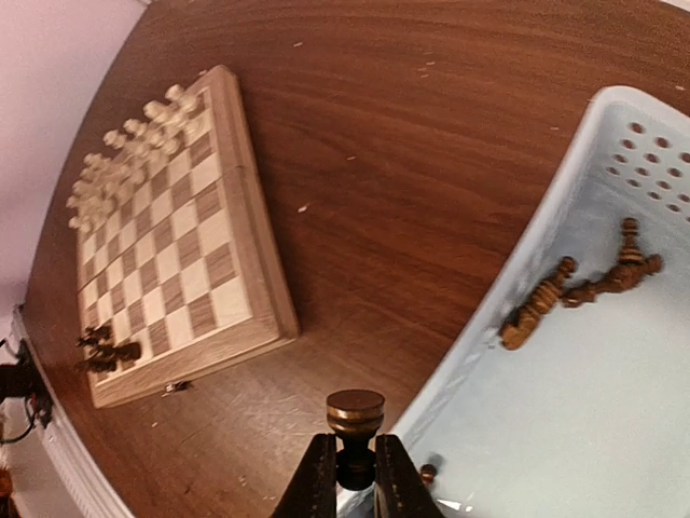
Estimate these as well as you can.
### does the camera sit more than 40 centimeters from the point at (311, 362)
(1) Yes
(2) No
(2) No

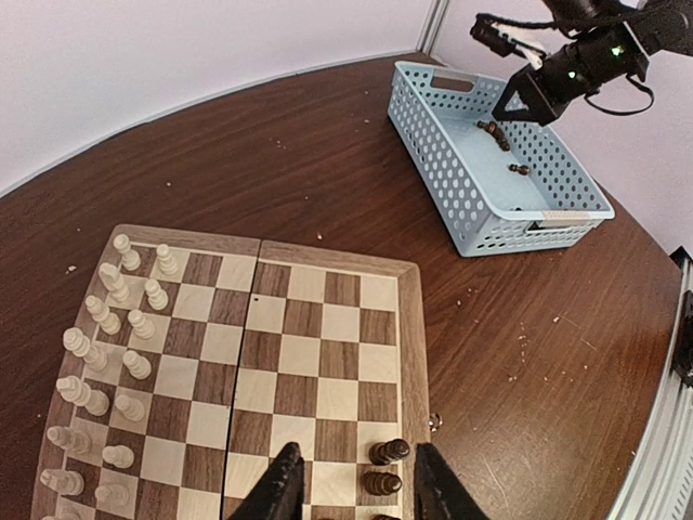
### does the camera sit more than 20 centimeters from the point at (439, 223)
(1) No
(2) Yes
(2) Yes

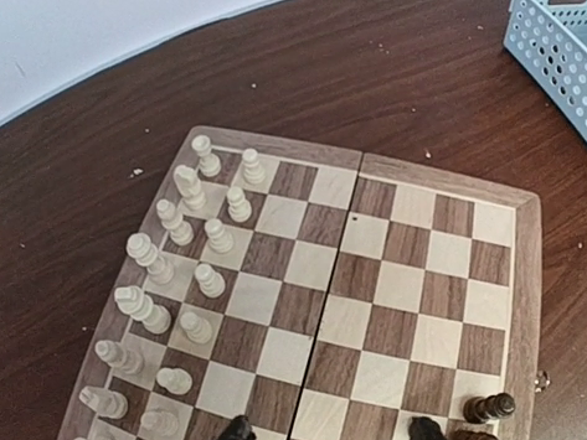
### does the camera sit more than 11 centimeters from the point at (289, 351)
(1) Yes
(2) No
(1) Yes

